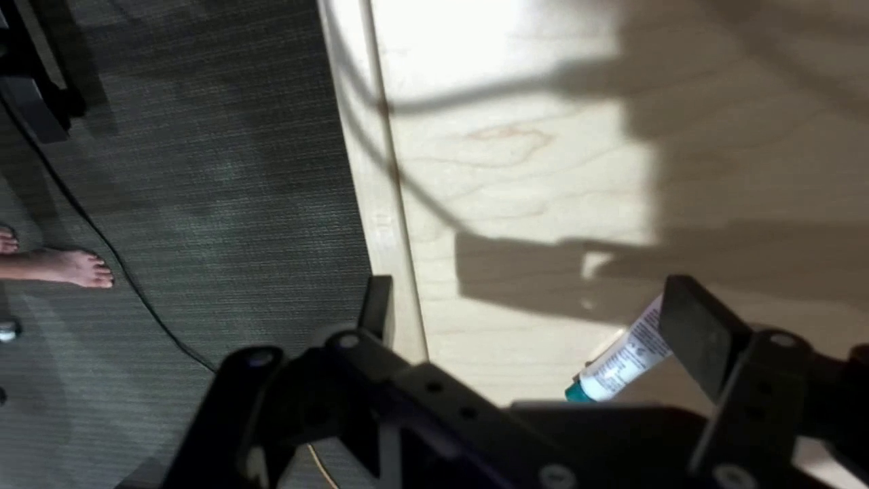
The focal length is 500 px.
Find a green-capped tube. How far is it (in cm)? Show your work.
Location: (626, 358)
Edge pixels: (610, 343), (640, 375)
Size in pixels = sqrt((640 - 610)^2 + (375 - 343)^2) = 44 px
Physical size: about 1.7 cm
Depth = focal length * physical size / size in pixels = 500 * 1.7 / 44 = 19.3 cm
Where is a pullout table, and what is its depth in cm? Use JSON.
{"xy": [516, 193], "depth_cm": 19.5}
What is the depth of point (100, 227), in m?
1.257
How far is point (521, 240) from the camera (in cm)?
20.2
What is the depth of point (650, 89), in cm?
16.8
